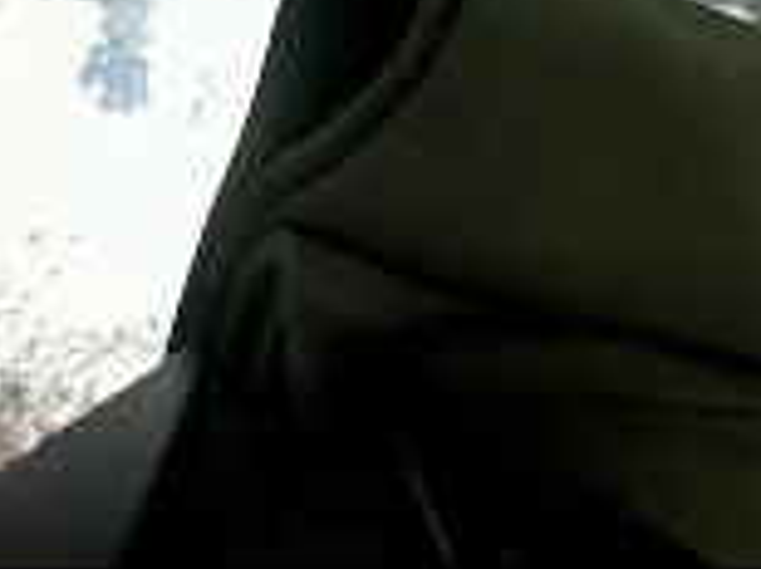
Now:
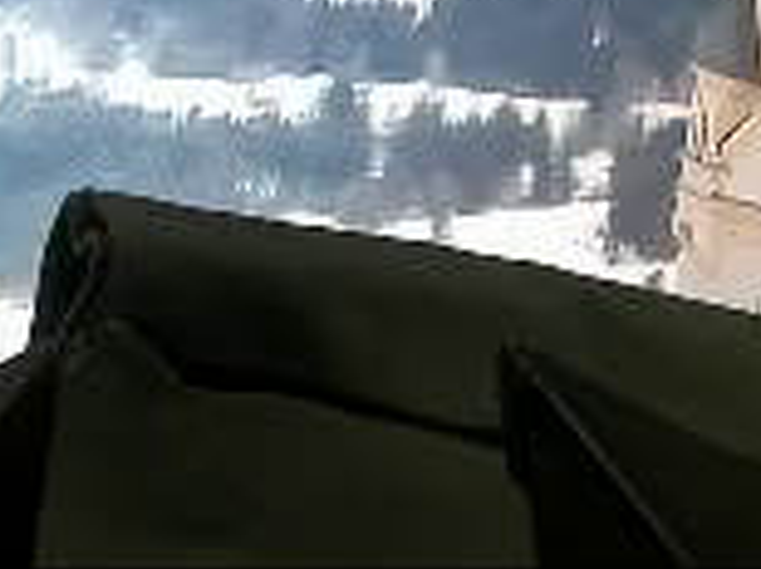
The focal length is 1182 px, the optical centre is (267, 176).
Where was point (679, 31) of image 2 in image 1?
out of view
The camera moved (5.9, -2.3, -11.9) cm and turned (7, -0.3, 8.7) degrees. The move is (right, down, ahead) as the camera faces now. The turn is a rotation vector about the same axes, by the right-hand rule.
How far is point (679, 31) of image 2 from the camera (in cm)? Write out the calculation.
Match in image 1: out of view, so can't triangulate
Depth by eye ≈ 36.7 cm
